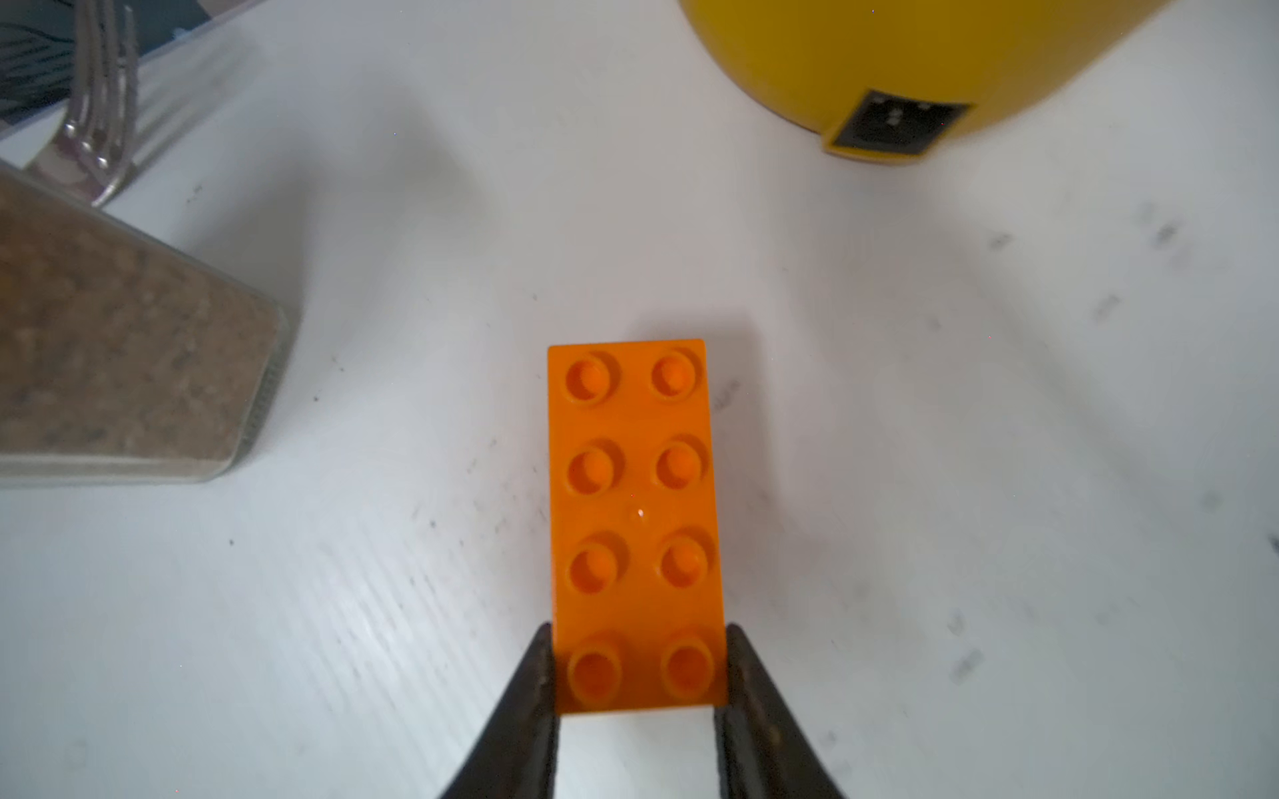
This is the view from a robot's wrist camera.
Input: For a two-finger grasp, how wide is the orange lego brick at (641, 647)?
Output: 31 mm
